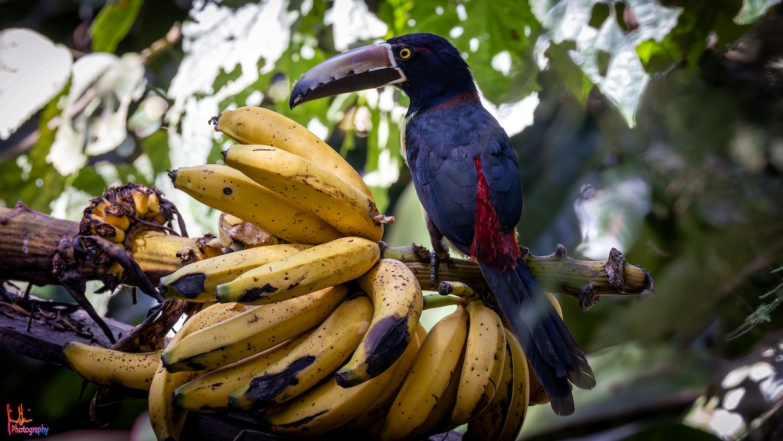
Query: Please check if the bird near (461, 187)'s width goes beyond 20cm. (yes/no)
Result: No
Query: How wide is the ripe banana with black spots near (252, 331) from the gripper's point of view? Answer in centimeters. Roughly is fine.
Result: 3cm
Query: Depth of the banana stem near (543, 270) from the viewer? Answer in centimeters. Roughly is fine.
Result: 72cm
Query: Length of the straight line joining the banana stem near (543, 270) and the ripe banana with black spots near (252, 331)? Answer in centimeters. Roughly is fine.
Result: 26cm
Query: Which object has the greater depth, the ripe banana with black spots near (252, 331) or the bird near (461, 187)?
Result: The bird
